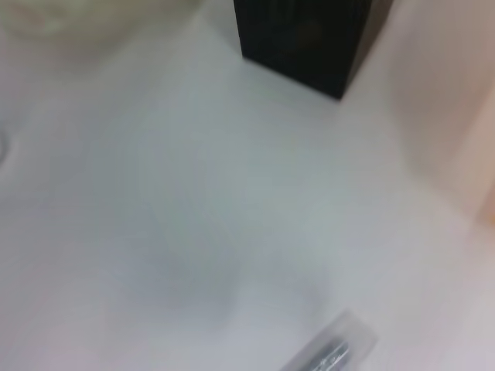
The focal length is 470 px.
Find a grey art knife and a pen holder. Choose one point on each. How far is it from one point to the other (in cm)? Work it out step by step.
Grey art knife: pixel (325, 358), depth ~ 25.8 cm
Pen holder: pixel (302, 39), depth ~ 25.0 cm
Gap in the image plane ~ 17.3 cm
Depth gap = 25.8 - 25.0 = 0.8 cm
Distance = sqrt(gap in the image plane**2 + depth gap**2) = sqrt(17.3**2 + 0.8**2) = 17.3 cm
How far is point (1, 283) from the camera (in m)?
0.285
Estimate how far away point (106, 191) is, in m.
0.294
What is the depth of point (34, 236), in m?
0.290
